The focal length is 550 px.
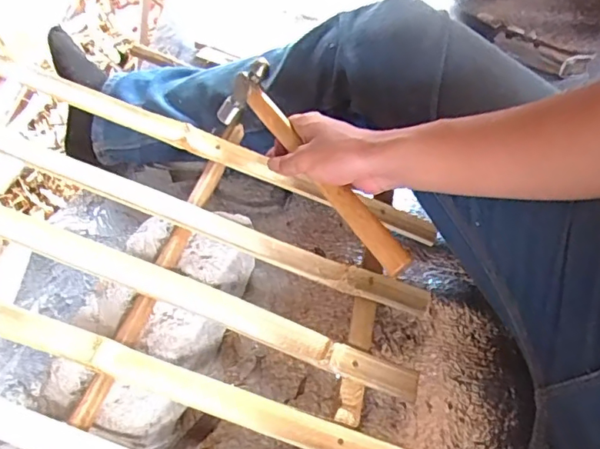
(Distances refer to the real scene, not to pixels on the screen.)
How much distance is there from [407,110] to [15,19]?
1311 mm

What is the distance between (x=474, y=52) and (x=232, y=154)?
25.6 cm

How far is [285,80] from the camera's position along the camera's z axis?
587 mm

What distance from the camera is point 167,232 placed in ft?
1.78

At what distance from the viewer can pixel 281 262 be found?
525 mm

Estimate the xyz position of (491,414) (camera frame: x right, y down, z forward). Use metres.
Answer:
(0.181, 0.179, 0.518)

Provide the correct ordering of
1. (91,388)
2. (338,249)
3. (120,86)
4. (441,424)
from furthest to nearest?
1. (120,86)
2. (338,249)
3. (441,424)
4. (91,388)

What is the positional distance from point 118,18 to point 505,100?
1.30 metres

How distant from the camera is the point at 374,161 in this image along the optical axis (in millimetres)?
461

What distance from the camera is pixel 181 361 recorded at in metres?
0.49

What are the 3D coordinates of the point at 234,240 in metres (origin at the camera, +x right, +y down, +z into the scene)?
(-0.063, 0.015, 0.526)

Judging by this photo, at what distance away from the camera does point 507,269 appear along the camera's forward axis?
467 mm

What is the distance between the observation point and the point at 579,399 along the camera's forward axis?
15.74 inches

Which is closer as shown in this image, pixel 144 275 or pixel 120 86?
pixel 144 275

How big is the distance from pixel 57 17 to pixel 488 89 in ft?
4.54

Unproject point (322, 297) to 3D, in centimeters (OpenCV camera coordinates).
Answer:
(2.4, 7.8, 58.7)

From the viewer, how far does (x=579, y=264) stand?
430mm

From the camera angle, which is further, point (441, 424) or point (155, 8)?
point (155, 8)

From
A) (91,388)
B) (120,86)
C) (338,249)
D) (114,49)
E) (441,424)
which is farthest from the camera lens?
(114,49)

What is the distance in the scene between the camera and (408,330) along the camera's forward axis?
0.57 metres

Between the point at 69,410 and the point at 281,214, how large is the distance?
0.985 feet

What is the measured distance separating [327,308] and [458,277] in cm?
14.5

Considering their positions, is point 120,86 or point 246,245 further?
point 120,86
